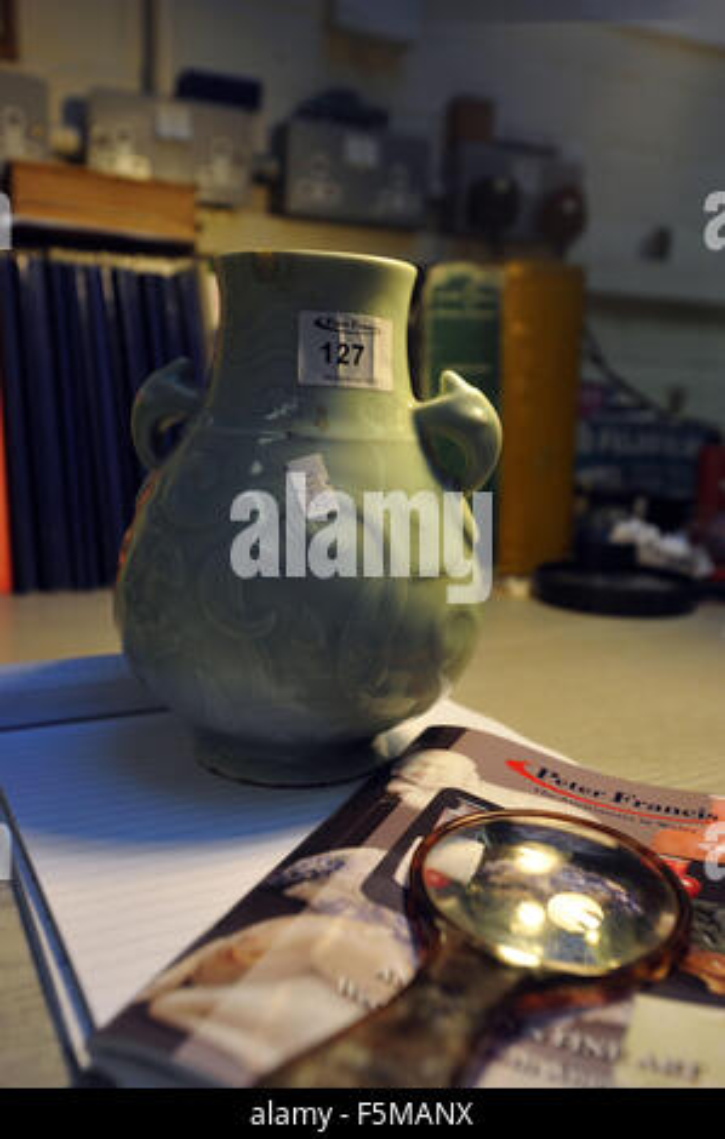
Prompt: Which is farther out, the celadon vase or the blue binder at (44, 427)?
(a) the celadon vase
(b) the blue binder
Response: b

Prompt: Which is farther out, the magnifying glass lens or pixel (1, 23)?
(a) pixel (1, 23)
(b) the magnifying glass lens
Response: a

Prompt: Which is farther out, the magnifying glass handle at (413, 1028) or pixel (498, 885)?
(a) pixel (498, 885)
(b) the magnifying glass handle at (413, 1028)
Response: a

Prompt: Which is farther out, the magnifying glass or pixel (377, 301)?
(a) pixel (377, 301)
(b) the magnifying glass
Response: a

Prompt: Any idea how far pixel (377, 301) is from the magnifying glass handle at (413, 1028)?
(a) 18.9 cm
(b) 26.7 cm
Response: b

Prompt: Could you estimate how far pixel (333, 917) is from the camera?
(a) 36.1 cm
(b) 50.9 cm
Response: a

